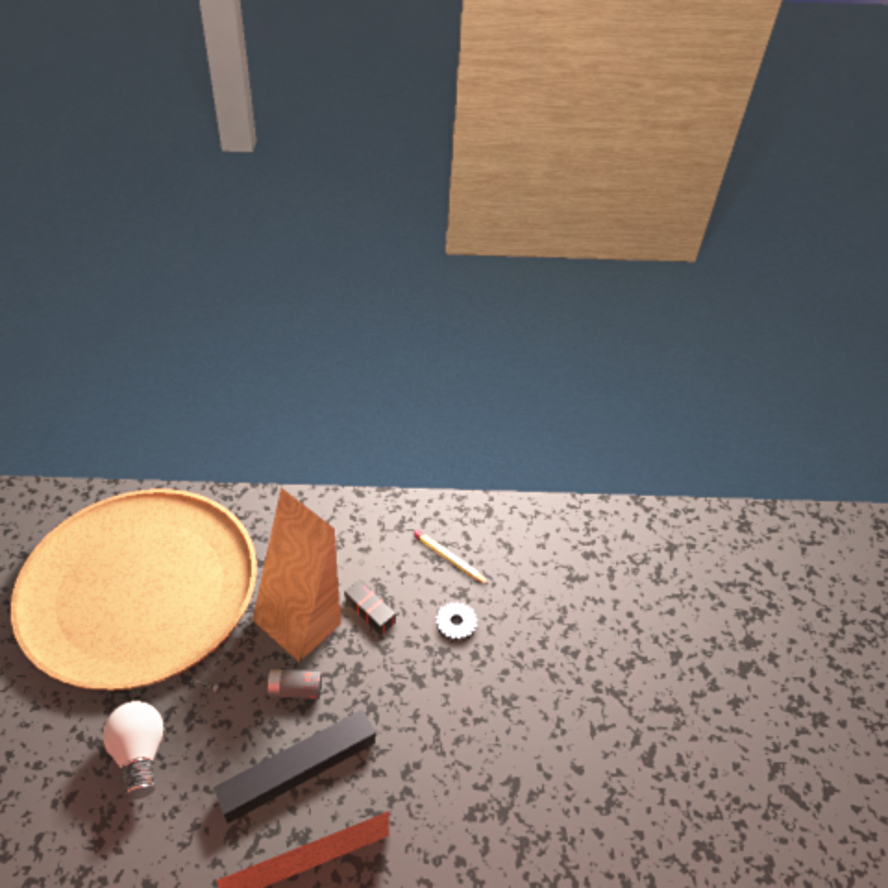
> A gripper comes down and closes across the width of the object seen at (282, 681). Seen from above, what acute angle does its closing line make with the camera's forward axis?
0 deg
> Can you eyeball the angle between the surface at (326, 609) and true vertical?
0 deg
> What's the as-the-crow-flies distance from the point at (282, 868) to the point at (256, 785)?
7 cm
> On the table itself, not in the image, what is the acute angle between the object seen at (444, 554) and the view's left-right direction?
39 deg
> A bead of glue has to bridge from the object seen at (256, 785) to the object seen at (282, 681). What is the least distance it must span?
4 cm
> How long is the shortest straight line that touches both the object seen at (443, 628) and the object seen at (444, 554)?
4 cm
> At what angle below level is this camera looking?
45 deg
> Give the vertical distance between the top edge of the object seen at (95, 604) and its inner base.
2 cm
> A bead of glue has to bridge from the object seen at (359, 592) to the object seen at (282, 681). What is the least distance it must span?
8 cm
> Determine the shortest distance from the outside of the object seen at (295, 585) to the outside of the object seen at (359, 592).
2 cm
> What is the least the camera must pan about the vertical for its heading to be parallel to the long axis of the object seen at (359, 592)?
49 deg
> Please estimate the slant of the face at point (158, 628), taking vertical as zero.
90 deg
